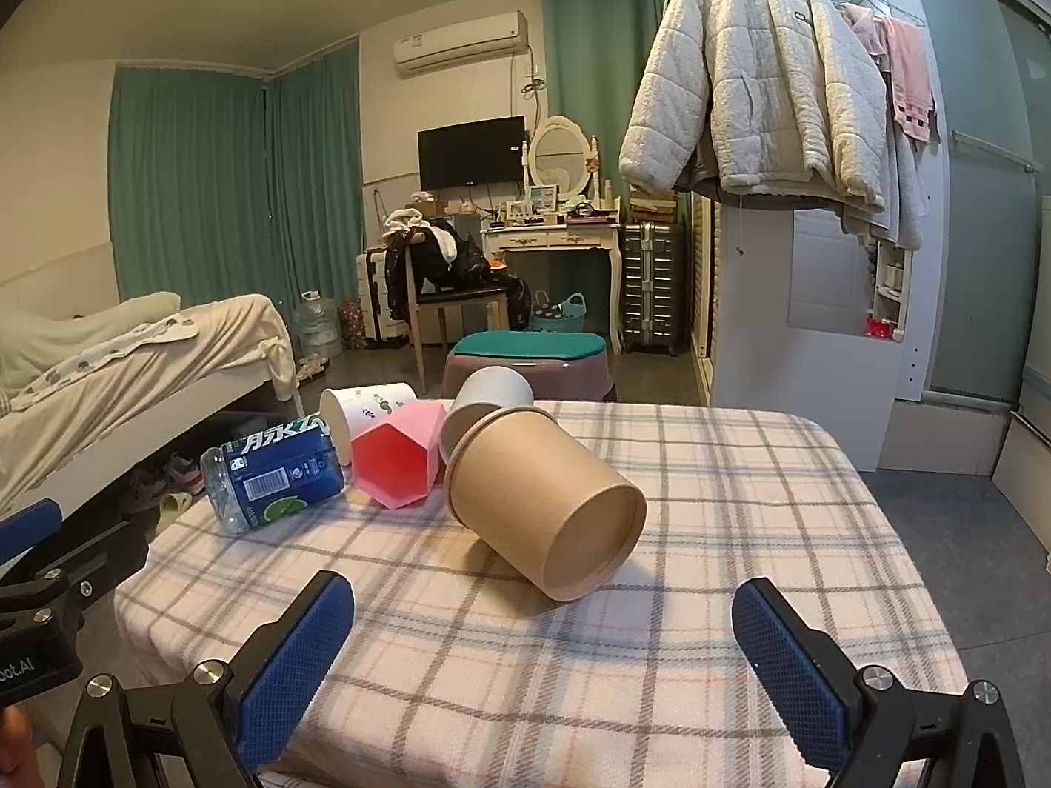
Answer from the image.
### Does dragging the blue bottle @ (x=263, y=477) leftward take it away from the middle of the image?
Yes

### Which horizontal direction in the image must a gripper holding the brown paper cup @ (x=526, y=486) go to deliver it to the blue bottle @ (x=263, y=477), left or right?
Left

### Suppose someone stood far beyond both objects, looking straight back toward the camera. Which would be farther from them, the brown paper cup @ (x=526, y=486) or the white cup @ (x=349, y=410)?
The brown paper cup

### Would the brown paper cup @ (x=526, y=486) need a longer hook than the white cup @ (x=349, y=410) to pull it in to the camera?
No

### The white cup @ (x=349, y=410) would end up on which side, left or right, if the picture were turned through 360°?
Left

